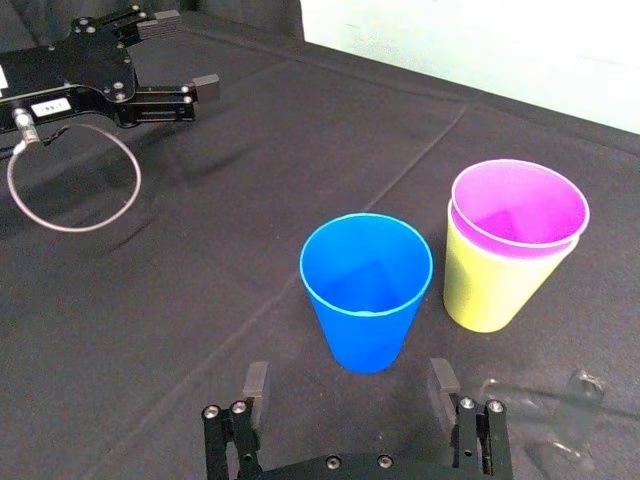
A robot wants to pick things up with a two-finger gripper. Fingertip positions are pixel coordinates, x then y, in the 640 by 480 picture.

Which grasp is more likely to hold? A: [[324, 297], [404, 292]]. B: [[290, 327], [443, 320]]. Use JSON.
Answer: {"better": "B", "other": "too_narrow"}

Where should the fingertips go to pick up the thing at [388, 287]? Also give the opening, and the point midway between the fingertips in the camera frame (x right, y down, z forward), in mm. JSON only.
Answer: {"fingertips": [[286, 292], [445, 296]], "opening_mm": 84, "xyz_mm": [22, 26, 210]}

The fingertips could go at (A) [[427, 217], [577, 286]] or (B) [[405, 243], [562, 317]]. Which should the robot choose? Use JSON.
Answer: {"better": "A", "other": "slips"}

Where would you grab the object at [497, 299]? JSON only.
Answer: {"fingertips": [[427, 215], [587, 268]]}

